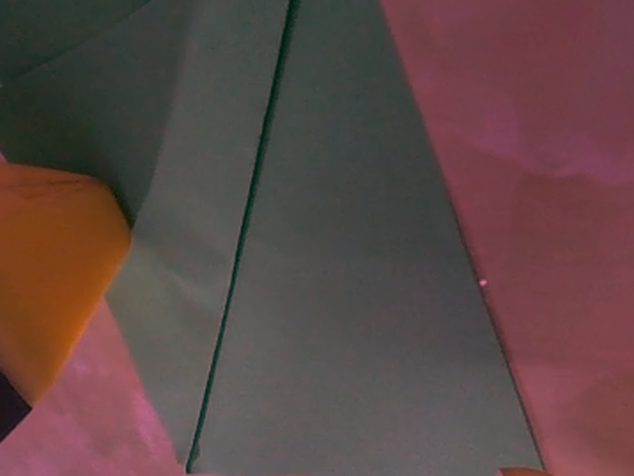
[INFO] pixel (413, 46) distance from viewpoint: 8.9 centimeters
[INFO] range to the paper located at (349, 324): 11.8 centimeters
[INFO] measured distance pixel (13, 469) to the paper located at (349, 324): 19.4 centimeters
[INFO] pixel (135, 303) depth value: 15.9 centimeters
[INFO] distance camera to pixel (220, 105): 11.6 centimeters
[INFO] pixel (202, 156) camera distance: 12.4 centimeters
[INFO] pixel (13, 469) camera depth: 25.9 centimeters
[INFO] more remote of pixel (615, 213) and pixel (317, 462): pixel (317, 462)
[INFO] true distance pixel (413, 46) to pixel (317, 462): 8.7 centimeters
